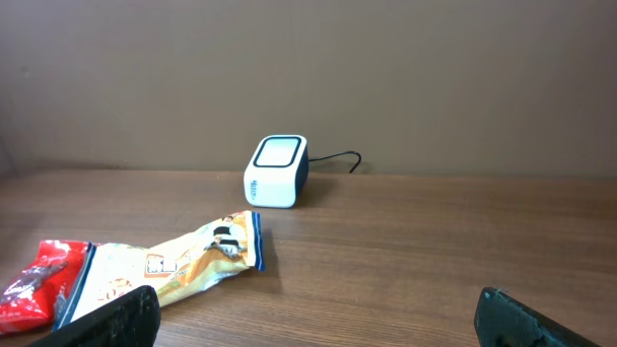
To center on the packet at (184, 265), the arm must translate left.
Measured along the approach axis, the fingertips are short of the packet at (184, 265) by 21.5 cm.
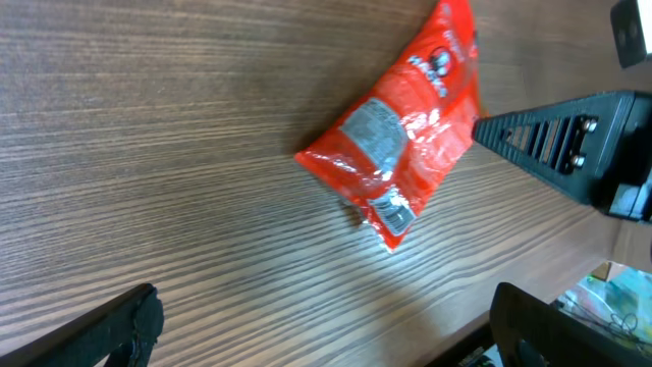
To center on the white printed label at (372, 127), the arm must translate right.
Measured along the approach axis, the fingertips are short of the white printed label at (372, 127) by 12.5 cm.
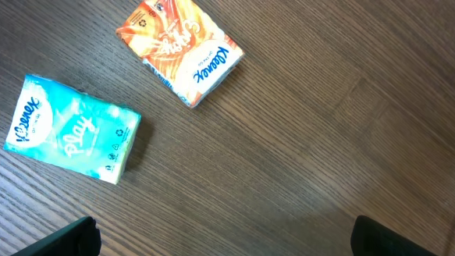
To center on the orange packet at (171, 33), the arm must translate left.
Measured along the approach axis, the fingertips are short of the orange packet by 10.9 cm.
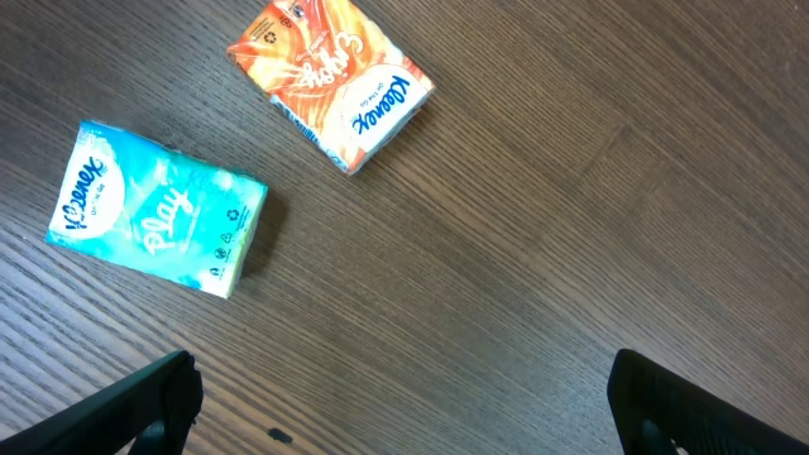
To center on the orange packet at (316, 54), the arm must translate left.
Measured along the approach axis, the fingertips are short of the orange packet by 11.0 cm.
